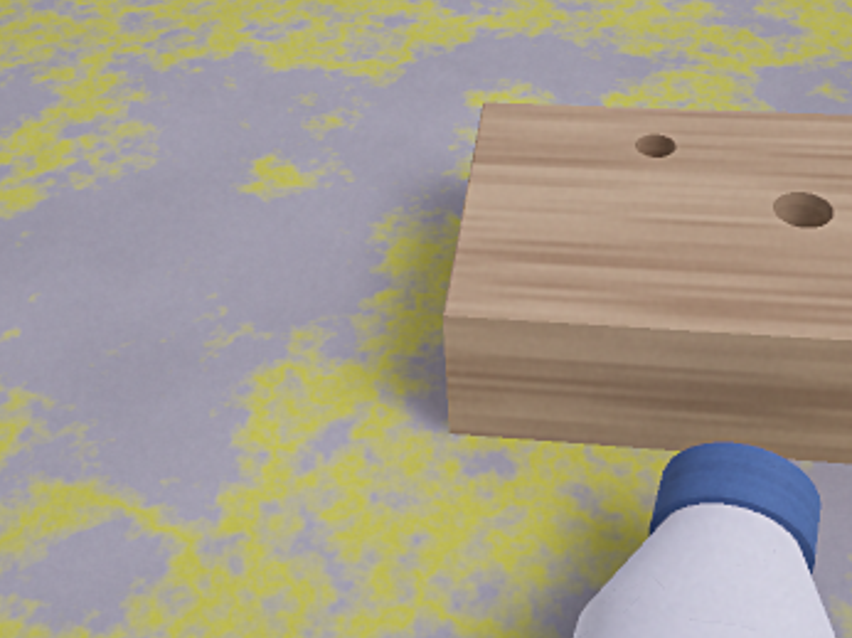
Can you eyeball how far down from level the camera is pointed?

44 degrees

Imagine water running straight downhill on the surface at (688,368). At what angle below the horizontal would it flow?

90 degrees

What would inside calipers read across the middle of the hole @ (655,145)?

10 millimeters

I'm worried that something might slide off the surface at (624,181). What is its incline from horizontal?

0 degrees

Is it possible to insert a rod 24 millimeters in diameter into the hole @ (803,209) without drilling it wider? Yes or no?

No

